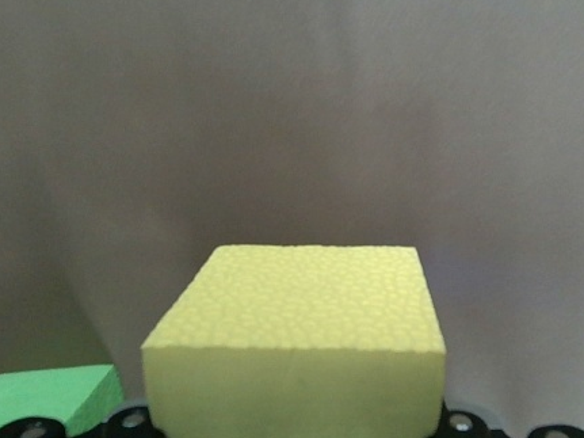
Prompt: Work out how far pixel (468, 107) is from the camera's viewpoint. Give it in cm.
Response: 18.9cm

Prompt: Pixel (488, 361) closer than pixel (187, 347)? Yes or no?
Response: no

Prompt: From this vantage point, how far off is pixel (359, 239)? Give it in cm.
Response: 21.0cm

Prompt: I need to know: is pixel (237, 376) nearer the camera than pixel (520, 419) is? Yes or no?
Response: yes

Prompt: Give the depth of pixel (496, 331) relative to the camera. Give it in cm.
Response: 21.3cm

